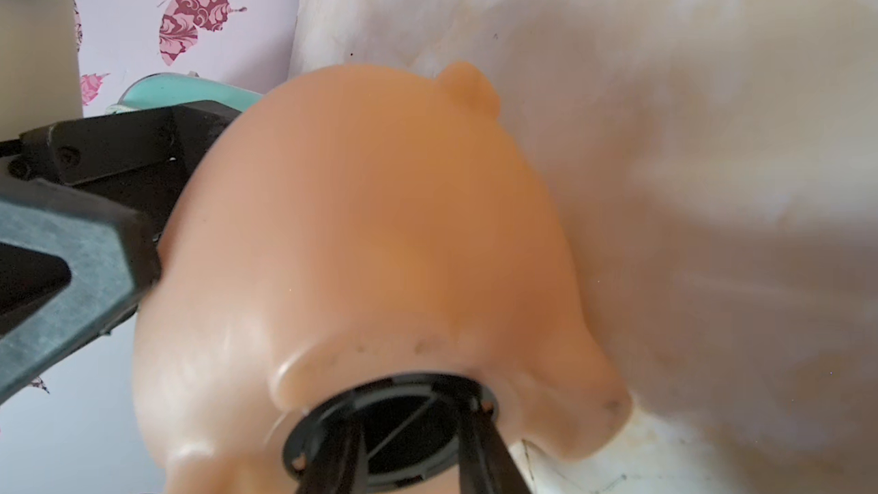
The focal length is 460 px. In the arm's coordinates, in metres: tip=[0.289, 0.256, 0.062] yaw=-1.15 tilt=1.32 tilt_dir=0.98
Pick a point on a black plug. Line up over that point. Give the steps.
Black plug: at (401, 426)
Going straight down, the gripper lands at: (412, 443)
Error right in the image ≈ 0.006 m (as if seen from straight overhead; perspective puts the point's pixel left of the landing spot)
Error up in the image ≈ 0.003 m
Image right, in the arm's axes = (cos(yaw), sin(yaw)) = (cos(-1.15), sin(-1.15)) = (0.408, -0.913)
Image up, in the arm's axes = (-sin(yaw), cos(yaw)) = (0.913, 0.408)
Move = error right × image right + error up × image up = 0.006 × (0.408, -0.913) + 0.003 × (0.913, 0.408) = (0.005, -0.004) m
New position = tip + move = (0.289, 0.256) + (0.005, -0.004) = (0.294, 0.252) m
Distance to move = √(0.005² + (-0.004)²) = 0.006 m
Lined up to begin with (within 0.02 m)? 0.006 < 0.02, so yes
